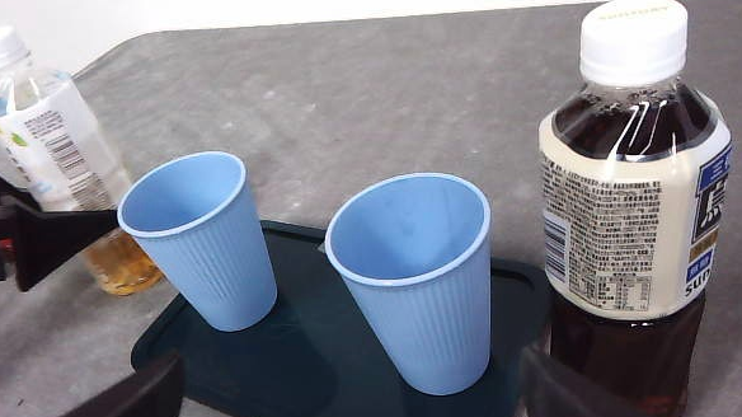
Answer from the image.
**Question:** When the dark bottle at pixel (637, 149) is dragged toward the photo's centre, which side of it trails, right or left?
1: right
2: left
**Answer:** 1

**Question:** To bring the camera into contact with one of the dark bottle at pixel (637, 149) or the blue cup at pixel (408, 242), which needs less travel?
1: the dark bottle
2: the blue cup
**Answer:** 1

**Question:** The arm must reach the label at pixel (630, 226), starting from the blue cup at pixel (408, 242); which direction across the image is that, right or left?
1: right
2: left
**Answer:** 1

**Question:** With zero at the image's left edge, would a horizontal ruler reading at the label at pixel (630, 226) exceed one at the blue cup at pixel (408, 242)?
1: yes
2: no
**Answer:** 1

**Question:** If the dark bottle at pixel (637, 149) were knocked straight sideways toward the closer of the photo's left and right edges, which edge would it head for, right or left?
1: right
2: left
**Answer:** 1

